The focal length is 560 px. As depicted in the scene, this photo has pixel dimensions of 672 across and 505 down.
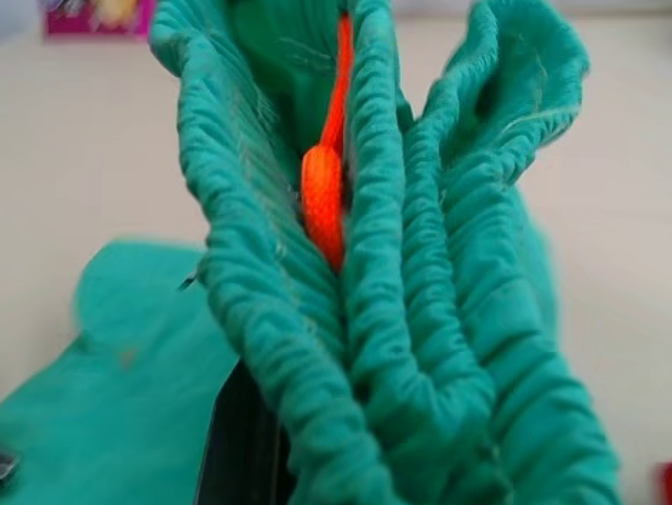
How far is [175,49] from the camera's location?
80mm

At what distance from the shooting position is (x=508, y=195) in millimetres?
65

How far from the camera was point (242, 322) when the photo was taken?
0.055 meters

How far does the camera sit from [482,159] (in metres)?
0.070

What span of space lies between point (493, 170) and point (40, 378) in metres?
0.244

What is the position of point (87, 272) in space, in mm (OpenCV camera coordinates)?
(-130, 10, 294)

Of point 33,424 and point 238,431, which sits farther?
point 33,424

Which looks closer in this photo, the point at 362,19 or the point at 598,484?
the point at 598,484

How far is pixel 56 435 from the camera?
0.684 feet

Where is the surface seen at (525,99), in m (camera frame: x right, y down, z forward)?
(0.027, -0.022, 0.081)

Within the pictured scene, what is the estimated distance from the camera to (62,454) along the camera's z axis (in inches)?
7.94

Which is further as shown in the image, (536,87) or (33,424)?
(33,424)

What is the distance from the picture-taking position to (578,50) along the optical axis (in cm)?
8.1

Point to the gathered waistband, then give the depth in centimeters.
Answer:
(359,253), 5.9 centimeters

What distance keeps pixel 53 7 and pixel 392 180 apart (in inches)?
34.62

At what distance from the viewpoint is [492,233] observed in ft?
0.200

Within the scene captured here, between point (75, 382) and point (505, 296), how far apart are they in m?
0.222

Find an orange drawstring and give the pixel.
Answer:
(328, 180)
